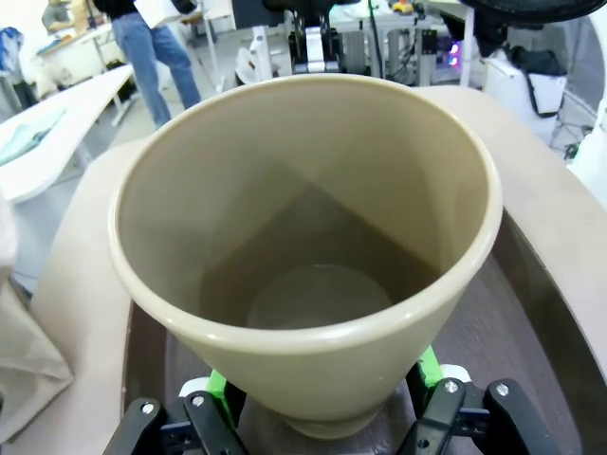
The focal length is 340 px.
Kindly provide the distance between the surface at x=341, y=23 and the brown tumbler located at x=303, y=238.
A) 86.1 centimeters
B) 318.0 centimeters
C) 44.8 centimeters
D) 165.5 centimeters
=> D) 165.5 centimeters
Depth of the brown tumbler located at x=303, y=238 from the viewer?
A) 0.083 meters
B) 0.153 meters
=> B) 0.153 meters
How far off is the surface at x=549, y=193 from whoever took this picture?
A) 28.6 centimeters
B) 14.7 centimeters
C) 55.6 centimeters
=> A) 28.6 centimeters
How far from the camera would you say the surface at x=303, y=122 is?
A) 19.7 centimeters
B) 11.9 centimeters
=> B) 11.9 centimeters
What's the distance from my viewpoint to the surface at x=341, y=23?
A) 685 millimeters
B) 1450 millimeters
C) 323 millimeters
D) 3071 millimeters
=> B) 1450 millimeters
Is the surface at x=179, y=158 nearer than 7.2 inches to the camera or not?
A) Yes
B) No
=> A) Yes
